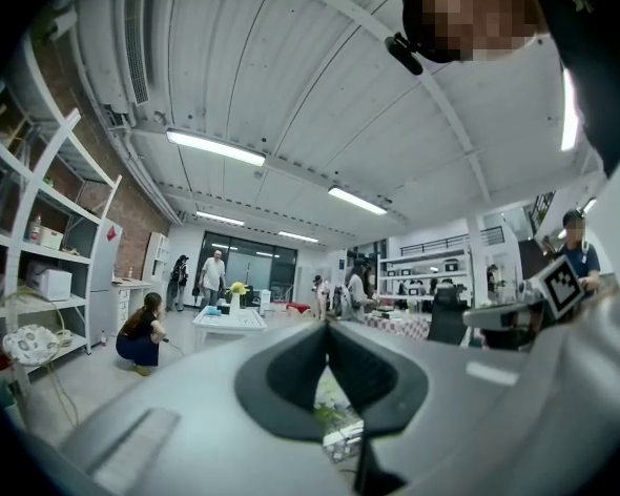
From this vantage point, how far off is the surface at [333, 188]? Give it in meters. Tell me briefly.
Looks like 2.1 m.

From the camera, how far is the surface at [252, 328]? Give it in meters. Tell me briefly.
1.2 m or so.

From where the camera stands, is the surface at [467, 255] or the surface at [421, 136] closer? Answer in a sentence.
The surface at [421, 136] sits closer.

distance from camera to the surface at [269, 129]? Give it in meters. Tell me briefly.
1.6 m or so.

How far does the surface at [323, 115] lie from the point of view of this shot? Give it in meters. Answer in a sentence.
I'd estimate 1.4 m.

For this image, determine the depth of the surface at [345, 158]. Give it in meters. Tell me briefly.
Depth: 2.0 m.

